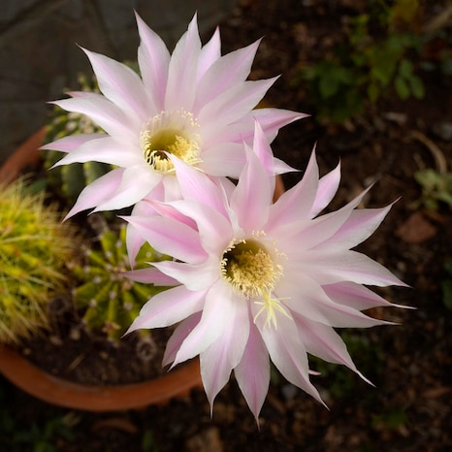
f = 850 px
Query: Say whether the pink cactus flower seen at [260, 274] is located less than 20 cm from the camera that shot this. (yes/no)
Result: No.
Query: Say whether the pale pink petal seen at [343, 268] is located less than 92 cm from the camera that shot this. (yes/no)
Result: Yes.
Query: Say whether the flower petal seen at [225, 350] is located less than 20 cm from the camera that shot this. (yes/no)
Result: No.
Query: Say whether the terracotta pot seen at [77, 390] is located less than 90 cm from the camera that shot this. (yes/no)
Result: Yes.
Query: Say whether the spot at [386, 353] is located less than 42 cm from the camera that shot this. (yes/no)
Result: No.
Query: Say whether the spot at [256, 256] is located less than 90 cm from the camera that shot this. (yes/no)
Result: Yes.
